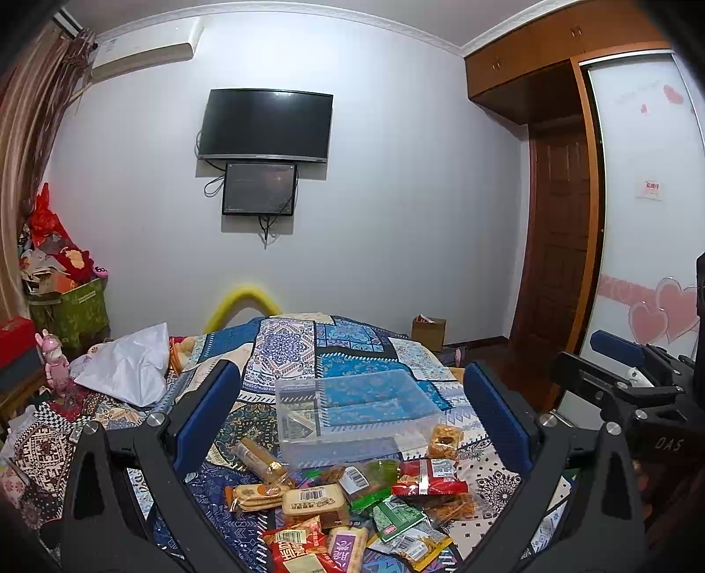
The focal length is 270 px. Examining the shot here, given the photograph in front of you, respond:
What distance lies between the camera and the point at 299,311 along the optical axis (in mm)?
1609

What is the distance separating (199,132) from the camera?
119.2 cm

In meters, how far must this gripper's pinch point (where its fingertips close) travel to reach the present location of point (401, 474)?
0.268

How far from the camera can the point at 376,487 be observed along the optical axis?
26.6 cm

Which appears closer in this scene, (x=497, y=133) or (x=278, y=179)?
(x=278, y=179)

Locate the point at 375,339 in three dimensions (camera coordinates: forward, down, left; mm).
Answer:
(804, 164, -66)

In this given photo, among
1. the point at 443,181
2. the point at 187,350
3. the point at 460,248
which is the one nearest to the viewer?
the point at 187,350

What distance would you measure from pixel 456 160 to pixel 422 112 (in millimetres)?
418

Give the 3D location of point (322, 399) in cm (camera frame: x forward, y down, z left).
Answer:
(52.0, 23.5, 6.4)

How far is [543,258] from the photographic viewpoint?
1.780 metres

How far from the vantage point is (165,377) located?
0.739 meters

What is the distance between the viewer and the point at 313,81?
4.272 feet

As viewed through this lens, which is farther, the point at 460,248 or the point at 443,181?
the point at 460,248

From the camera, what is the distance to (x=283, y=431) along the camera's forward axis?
33.3 centimetres

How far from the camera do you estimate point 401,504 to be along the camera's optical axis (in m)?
0.244

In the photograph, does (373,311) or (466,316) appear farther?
(466,316)

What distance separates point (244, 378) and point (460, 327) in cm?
186.1

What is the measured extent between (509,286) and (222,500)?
2450 millimetres

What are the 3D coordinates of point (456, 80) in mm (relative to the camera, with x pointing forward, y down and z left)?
(1546, -1576, -796)

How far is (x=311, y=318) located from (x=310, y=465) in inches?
21.96

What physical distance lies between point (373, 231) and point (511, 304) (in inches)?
57.98

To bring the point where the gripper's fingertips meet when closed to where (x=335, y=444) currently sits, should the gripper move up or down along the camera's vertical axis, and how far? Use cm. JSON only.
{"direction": "down", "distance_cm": 19.1}

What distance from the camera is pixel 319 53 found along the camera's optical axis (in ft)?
4.124

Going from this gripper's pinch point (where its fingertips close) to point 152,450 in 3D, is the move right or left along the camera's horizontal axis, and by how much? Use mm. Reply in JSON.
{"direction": "left", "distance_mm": 54}

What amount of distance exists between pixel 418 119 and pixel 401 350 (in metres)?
1.544

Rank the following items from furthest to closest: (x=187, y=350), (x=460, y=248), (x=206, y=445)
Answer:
(x=460, y=248) > (x=187, y=350) > (x=206, y=445)

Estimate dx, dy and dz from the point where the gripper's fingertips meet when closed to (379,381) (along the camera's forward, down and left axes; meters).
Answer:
(0.392, 0.162, -0.052)
